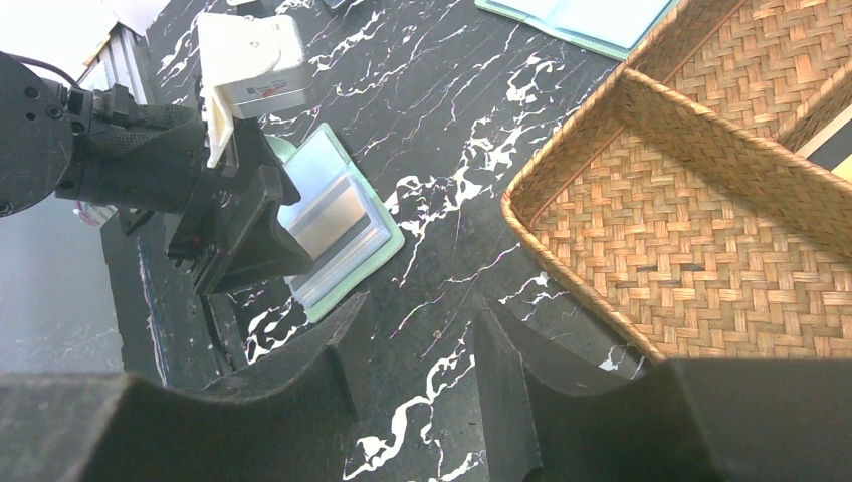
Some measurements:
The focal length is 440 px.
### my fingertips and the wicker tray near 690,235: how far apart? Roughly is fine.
18 cm

